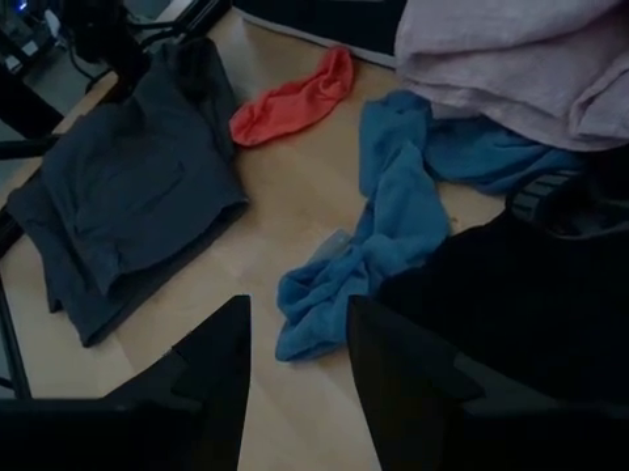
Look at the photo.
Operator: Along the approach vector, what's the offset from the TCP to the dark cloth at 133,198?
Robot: 36.3 cm
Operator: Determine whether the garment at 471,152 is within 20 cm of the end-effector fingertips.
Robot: no
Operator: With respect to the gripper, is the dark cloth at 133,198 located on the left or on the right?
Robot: left
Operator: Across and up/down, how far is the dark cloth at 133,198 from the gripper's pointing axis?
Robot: left: 15.0 cm / down: 7.0 cm
